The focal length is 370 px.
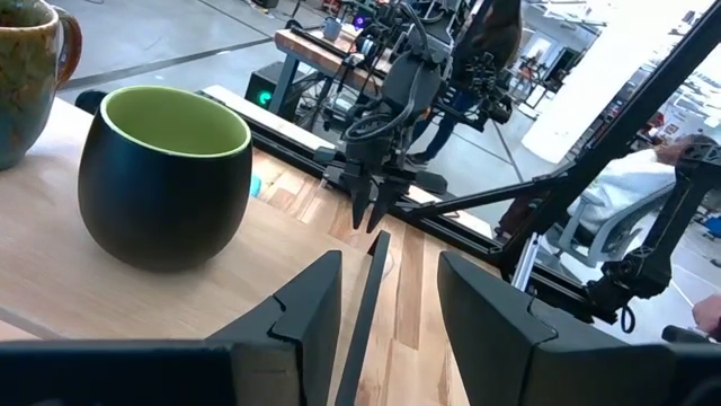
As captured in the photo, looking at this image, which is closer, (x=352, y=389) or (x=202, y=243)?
(x=352, y=389)

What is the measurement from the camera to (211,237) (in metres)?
0.244

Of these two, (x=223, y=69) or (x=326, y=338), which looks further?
(x=223, y=69)

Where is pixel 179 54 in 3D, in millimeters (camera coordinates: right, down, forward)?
(-1636, -1353, 3234)

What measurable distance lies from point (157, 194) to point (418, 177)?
12.43 inches

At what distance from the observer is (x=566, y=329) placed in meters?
0.062

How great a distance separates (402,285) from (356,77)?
1.312m

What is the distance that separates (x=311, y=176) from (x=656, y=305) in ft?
12.122

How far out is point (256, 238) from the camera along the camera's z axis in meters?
0.328

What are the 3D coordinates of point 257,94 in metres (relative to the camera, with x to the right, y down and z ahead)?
(-0.635, -0.675, 2.195)

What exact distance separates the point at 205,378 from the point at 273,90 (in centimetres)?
228.5

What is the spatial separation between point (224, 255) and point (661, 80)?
654 mm

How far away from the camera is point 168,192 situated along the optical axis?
0.686 ft

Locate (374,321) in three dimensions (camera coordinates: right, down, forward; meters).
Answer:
(0.017, 0.163, 0.514)

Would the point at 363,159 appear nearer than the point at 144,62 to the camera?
Yes

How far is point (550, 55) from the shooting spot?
4.868m

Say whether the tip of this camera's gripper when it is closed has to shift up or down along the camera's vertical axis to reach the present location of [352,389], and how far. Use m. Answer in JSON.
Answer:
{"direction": "down", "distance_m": 0.089}

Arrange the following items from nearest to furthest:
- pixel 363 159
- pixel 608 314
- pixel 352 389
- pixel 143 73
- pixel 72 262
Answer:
pixel 352 389 < pixel 72 262 < pixel 363 159 < pixel 608 314 < pixel 143 73

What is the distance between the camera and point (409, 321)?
543mm

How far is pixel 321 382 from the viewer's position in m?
0.076

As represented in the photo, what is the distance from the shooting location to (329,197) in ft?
2.359

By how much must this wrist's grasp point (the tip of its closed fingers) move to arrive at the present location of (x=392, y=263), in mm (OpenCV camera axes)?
(42, 80, 528)

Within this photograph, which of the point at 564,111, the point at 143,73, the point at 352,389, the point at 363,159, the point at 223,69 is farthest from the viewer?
the point at 564,111

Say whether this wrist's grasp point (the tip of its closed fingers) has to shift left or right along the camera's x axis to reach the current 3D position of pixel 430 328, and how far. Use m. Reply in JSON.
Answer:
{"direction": "right", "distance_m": 0.093}

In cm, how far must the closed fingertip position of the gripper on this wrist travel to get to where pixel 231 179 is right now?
15.4

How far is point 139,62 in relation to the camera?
9.171 feet

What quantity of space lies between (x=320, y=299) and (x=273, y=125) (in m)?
0.828
